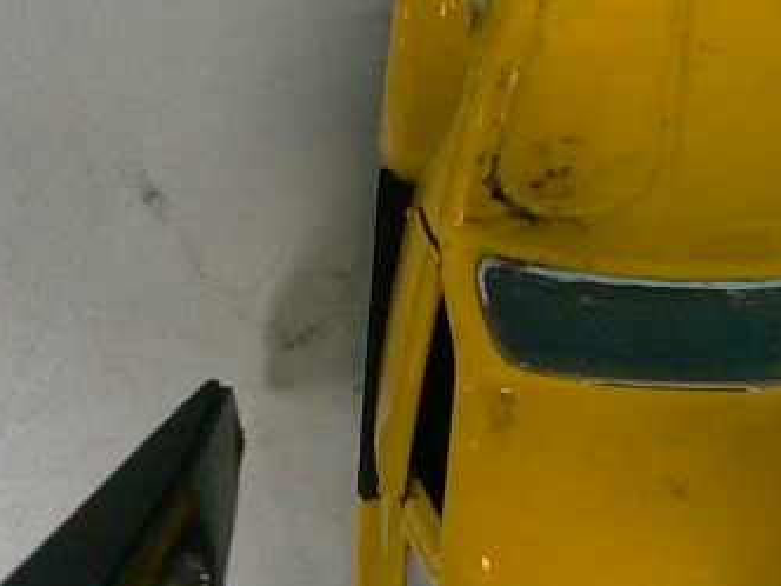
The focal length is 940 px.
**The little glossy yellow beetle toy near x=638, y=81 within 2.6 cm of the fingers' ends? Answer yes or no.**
No

